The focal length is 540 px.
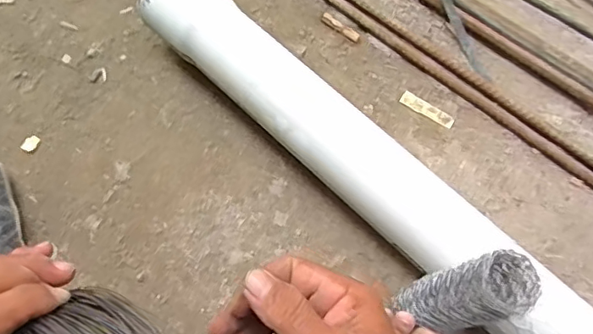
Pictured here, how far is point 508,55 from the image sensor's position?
1.972 feet

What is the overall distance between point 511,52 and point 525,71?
27 millimetres

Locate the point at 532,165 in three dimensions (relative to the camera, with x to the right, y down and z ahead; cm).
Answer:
(24.6, -0.1, 56.5)

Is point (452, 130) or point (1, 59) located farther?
point (1, 59)

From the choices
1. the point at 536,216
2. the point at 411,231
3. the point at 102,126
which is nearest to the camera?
the point at 411,231

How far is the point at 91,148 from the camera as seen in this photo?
594mm

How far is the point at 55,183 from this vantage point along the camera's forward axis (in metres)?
0.583

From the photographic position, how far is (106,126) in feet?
1.975

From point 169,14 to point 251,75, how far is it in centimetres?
11.0

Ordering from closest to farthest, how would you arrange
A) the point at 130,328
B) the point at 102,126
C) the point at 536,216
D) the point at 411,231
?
the point at 130,328 → the point at 411,231 → the point at 536,216 → the point at 102,126

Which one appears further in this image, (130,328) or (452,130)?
(452,130)

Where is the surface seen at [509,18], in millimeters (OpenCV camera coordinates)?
(240, -168, 611)

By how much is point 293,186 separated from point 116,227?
188 mm

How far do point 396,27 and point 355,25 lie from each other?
0.047 m

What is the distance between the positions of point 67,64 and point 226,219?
273 mm

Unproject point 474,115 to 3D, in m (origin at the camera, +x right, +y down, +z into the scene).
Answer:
(0.192, -0.055, 0.583)

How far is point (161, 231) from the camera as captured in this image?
55.7cm

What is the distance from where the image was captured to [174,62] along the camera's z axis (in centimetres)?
62.7

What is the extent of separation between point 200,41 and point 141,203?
17.9 centimetres

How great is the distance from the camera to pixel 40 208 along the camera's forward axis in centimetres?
57.4

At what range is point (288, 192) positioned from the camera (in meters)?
0.563

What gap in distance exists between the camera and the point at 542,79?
593 millimetres
